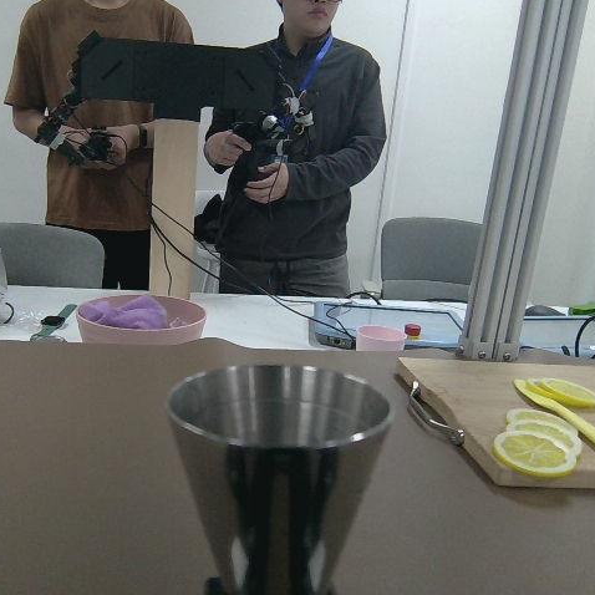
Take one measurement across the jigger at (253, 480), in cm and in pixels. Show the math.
Actual size ≈ 4.5 cm
Opposite edges: (189, 480), (369, 480)
Size in pixels = 369 - 189 = 180 px
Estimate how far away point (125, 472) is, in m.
0.43
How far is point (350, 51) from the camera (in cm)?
151.3
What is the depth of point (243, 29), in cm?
241.5
